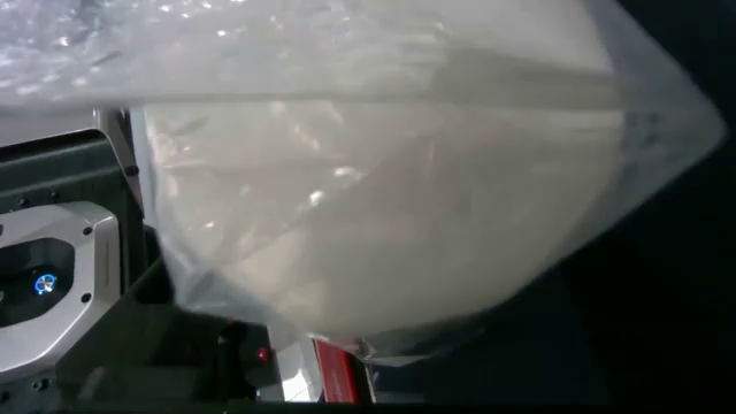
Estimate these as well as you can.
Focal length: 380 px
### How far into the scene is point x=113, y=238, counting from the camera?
13.2 inches

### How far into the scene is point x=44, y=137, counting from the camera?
13.9 inches

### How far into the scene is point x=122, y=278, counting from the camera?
12.8 inches

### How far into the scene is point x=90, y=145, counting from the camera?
14.5 inches

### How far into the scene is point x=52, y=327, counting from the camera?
11.5 inches

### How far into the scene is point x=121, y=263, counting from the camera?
13.0 inches

